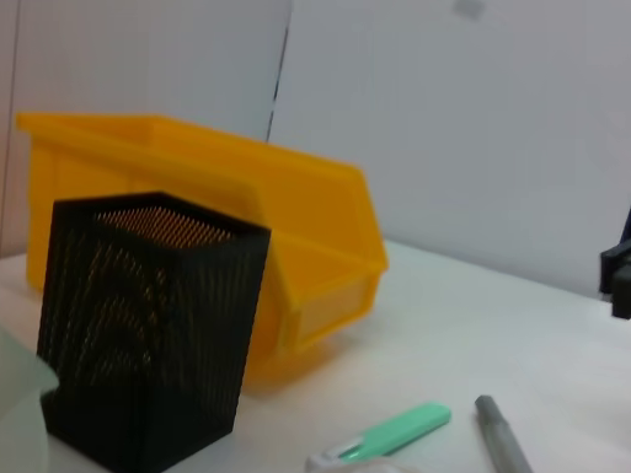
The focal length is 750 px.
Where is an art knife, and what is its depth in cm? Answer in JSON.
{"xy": [389, 434], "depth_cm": 38.5}
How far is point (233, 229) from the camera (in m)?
0.35
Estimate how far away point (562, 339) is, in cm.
61.5
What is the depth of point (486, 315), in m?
0.64
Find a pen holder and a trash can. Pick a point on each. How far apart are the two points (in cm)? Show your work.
Pen holder: pixel (150, 328), depth: about 30.1 cm
Trash can: pixel (309, 225), depth: about 52.0 cm
Gap in the image plane: about 9.2 cm
Depth gap = 52.0 - 30.1 = 21.9 cm
Straight-line distance = sqrt(gap in the image plane^2 + depth gap^2) = sqrt(9.2^2 + 21.9^2) = 23.8 cm
